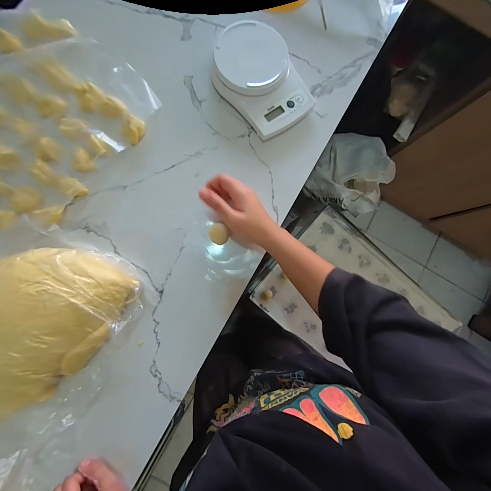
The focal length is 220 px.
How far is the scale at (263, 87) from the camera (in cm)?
39.0
